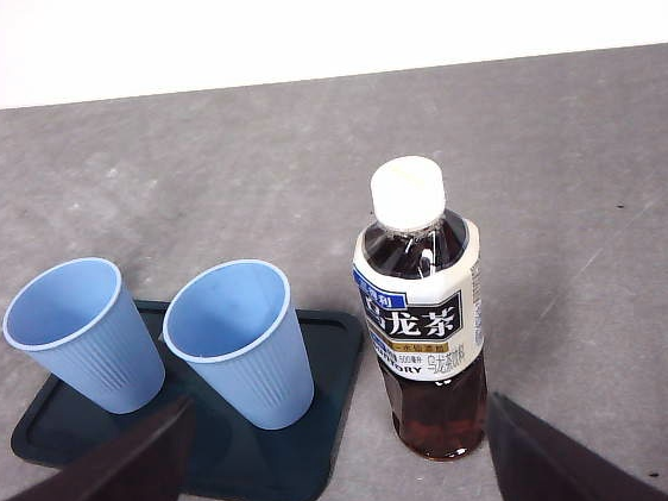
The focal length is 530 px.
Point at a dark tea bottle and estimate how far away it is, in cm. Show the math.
Location: (421, 312)
Endpoints: (364, 311), (481, 305)
Apparent size = √((481 - 364)² + (311 - 305)²) = 117 px
True size ≈ 5.6 cm
Distance from the camera = focal length × true size / apparent size = 530 × 5.6 / 117 = 25.4 cm
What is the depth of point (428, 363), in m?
0.269
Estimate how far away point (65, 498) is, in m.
0.079
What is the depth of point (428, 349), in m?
0.261
